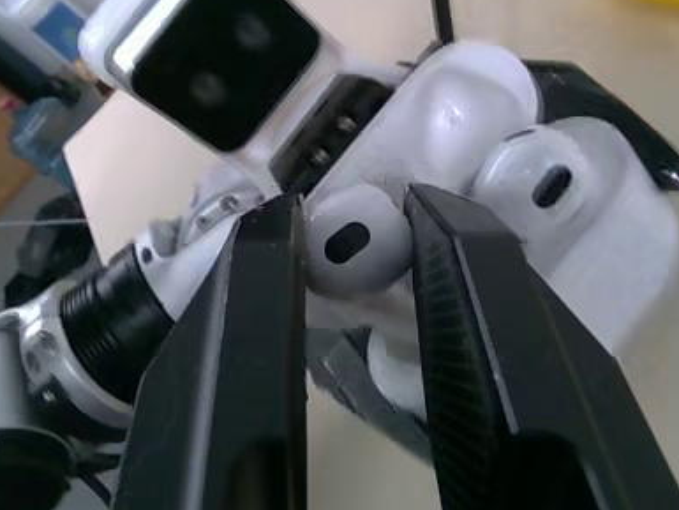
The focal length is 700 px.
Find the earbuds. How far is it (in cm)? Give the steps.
Location: (358, 237)
Endpoints: (355, 186), (361, 293)
Span in pixels = √((361 − 355)² + (293 − 186)²) = 107 px
Physical span ≈ 1.6 cm
Distance from the camera = focal length × physical span ÷ span in pixels = 700 × 1.6 ÷ 107 = 10.5 cm
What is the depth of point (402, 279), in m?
0.107
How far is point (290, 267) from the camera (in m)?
0.075
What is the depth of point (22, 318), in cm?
29.9
